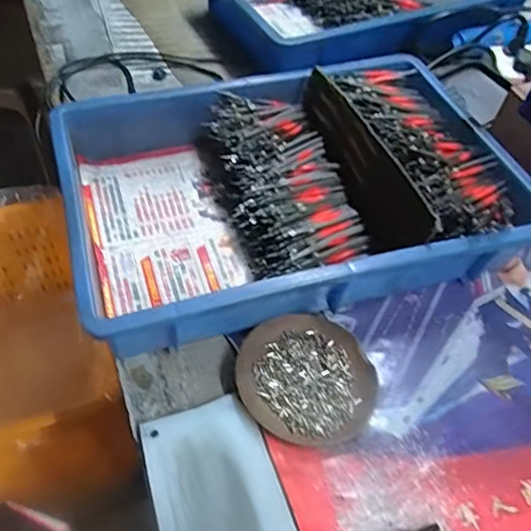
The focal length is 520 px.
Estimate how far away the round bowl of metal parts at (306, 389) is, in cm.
43.8
